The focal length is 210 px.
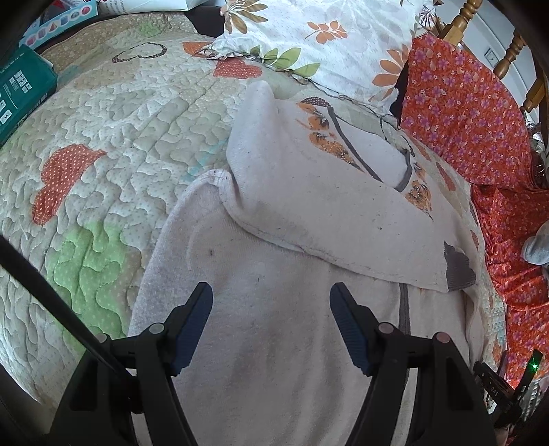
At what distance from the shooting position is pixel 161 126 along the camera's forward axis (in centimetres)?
18.4

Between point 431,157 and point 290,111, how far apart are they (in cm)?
42.3

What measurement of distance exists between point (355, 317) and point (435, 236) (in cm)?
26.8

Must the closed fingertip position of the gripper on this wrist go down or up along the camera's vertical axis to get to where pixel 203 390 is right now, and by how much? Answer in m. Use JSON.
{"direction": "down", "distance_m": 0.065}

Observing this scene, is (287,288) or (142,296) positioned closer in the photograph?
(142,296)

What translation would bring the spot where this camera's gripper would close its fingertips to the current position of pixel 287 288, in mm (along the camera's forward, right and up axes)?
(18, 11, -8)

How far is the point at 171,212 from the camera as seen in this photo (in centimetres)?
13.7

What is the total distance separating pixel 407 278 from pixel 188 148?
0.260 m

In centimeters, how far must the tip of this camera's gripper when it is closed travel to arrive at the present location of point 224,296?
3.2

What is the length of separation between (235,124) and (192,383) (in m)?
0.213

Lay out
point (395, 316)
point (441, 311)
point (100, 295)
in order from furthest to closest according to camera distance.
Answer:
point (441, 311) > point (395, 316) > point (100, 295)

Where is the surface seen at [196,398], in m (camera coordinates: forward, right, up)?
(0.094, -0.047, -0.105)

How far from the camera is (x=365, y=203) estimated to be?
0.688ft

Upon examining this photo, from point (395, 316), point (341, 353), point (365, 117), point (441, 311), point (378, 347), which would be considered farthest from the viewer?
point (365, 117)

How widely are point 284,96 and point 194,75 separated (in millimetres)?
147

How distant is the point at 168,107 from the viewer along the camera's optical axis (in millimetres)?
194

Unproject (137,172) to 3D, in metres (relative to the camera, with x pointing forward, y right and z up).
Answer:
(0.154, -0.118, 0.051)

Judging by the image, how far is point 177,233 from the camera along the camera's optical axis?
0.134 m

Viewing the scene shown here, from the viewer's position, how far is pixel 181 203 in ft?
0.463

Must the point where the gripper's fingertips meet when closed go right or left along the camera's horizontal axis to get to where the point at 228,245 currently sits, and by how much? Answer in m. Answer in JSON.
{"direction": "left", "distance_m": 0.030}

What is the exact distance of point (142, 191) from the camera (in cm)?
14.8

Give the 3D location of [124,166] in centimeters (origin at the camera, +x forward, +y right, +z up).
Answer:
(15.0, -13.1, 5.7)

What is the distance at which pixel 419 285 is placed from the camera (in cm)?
18.8

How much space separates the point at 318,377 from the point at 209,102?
317 mm

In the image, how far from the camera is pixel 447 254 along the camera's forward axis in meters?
0.245

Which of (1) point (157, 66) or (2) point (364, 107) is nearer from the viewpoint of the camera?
(1) point (157, 66)
